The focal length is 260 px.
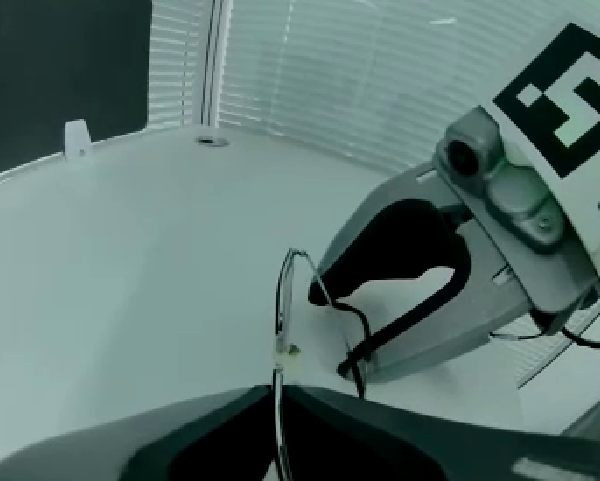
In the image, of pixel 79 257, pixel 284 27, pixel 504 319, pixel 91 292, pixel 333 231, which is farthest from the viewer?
pixel 284 27

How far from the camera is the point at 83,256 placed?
0.572ft

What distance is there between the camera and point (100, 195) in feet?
0.82

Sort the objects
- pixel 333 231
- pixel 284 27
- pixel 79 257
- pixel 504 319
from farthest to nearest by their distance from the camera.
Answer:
1. pixel 284 27
2. pixel 333 231
3. pixel 79 257
4. pixel 504 319

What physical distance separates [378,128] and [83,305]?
0.56 m

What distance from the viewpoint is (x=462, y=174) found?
0.369 ft

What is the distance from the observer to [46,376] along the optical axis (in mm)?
97

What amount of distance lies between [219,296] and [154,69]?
501 mm

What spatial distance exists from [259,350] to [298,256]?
0.339 feet

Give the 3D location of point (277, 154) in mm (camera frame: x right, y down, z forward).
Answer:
(-42, -164, 492)

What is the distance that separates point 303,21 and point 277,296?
575 mm

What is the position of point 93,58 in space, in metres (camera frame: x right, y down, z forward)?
(-0.288, -0.270, 0.275)

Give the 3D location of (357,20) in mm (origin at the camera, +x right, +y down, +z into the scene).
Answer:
(121, -439, 443)

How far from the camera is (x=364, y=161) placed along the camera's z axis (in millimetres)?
553

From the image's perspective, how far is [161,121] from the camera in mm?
494

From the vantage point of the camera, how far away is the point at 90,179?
0.889 ft

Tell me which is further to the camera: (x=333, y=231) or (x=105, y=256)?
(x=333, y=231)

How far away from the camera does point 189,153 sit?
412mm

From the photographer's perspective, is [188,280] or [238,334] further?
[188,280]

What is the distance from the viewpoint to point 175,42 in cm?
44.4

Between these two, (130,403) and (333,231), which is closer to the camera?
(130,403)

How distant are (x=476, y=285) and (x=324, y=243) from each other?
178mm
